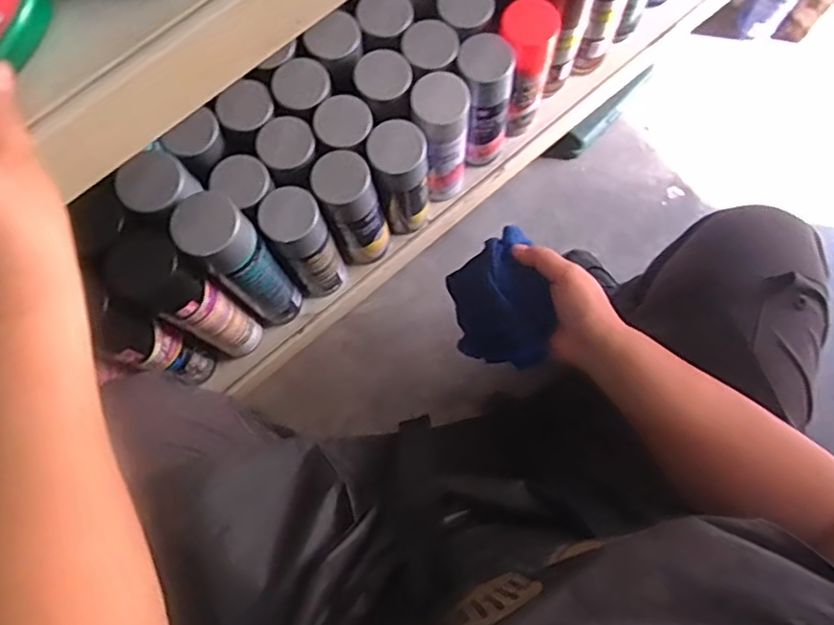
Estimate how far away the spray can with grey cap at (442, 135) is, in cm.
73.9
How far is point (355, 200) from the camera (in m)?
0.707
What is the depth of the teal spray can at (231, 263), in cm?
68.2
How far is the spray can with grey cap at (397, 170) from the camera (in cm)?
74.6
